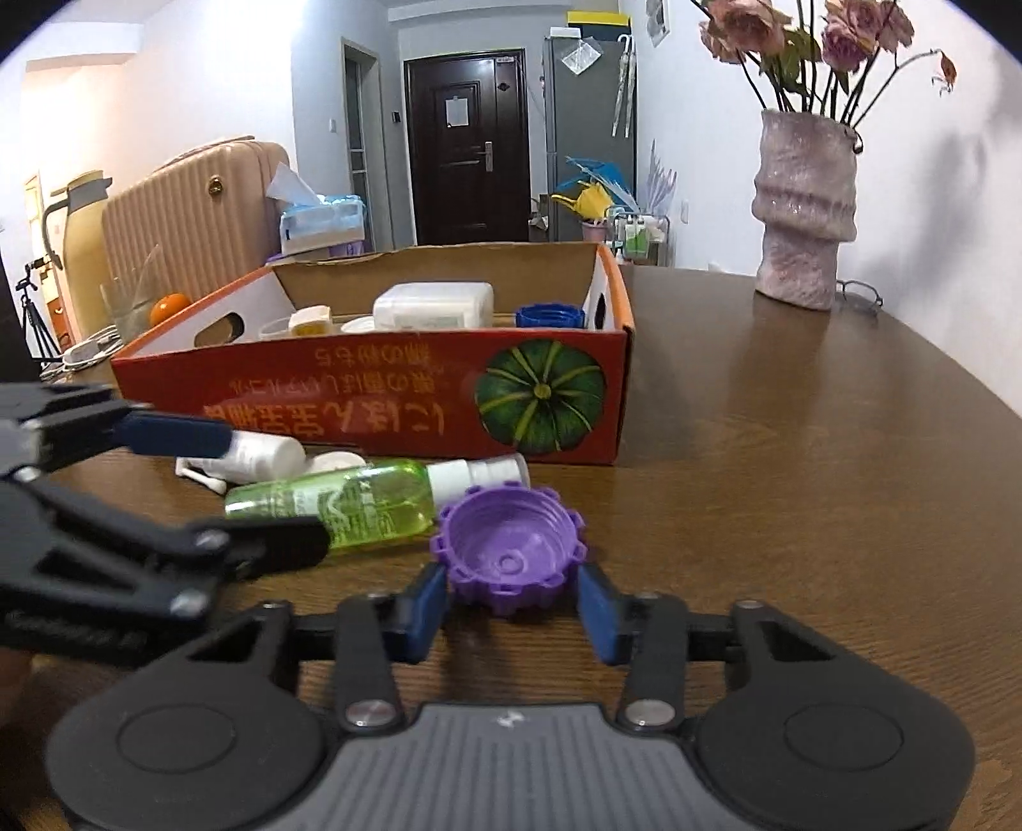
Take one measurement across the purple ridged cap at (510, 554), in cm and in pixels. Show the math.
Real size ≈ 4.2 cm
Edges: (497, 486), (521, 609)
Size in pixels = √((521 − 497)² + (609 − 486)²) = 125 px
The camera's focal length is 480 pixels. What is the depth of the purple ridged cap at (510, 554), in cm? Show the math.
Distance from the camera = focal length × real size / size in pixels = 480 × 4.2 / 125 = 16.1 cm
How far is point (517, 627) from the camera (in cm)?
15.3
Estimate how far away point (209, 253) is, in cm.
49.4
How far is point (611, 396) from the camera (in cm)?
20.8
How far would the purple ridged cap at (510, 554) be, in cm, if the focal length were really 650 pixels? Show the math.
Distance from the camera = focal length × real size / size in pixels = 650 × 4.2 / 125 = 21.8 cm
